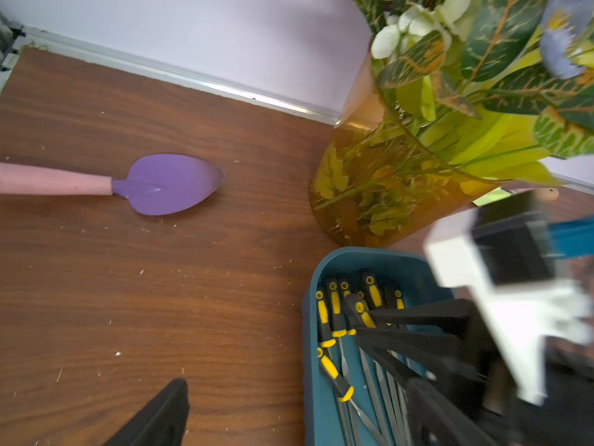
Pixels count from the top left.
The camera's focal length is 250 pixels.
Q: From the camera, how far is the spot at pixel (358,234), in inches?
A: Maybe 12.0 inches.
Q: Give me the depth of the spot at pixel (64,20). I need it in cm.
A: The spot at pixel (64,20) sits about 33.0 centimetres away.
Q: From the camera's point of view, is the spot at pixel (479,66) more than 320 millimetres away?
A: no
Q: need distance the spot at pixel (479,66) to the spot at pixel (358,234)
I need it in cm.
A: Estimated: 17.8 centimetres.
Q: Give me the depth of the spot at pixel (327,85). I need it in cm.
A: The camera is 41.2 centimetres from the spot at pixel (327,85).
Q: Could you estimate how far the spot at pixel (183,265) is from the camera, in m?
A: Looks like 0.263 metres.
